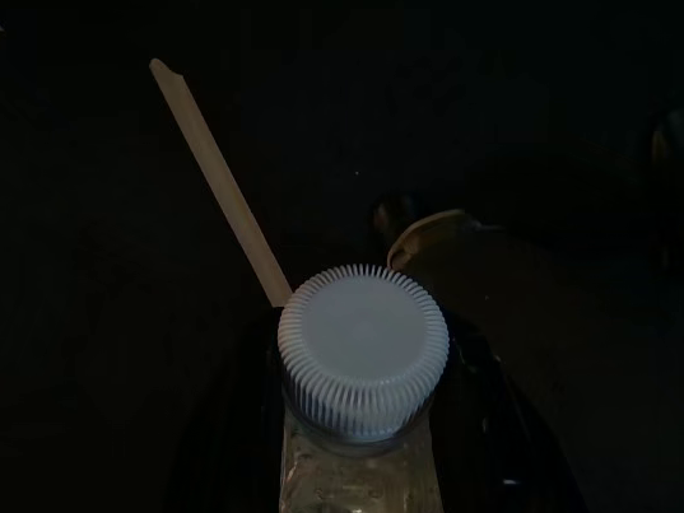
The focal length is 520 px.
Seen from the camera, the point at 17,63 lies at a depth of 58 cm.
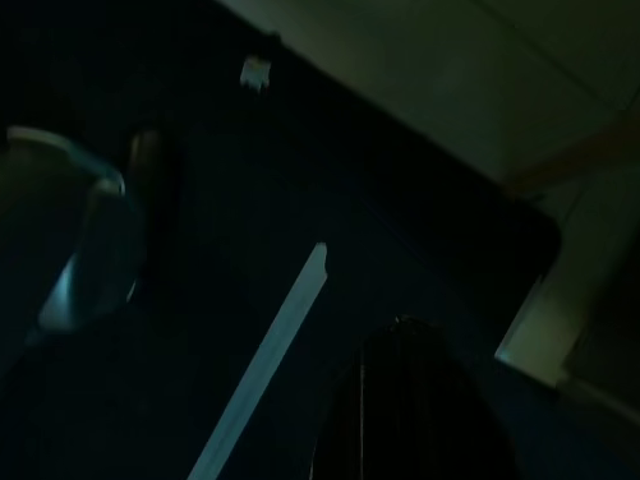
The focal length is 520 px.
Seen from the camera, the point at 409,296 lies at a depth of 65 cm.
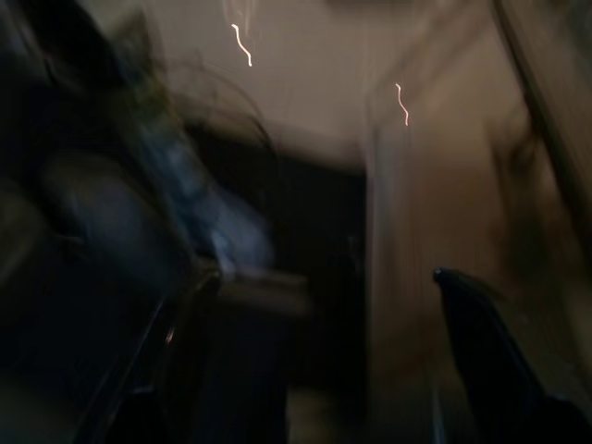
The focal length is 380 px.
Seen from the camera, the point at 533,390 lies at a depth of 7 cm.
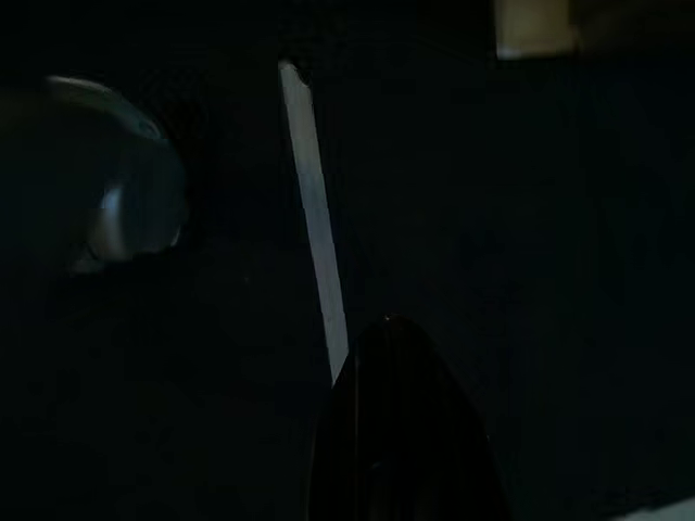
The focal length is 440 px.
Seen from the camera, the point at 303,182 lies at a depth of 59 cm.
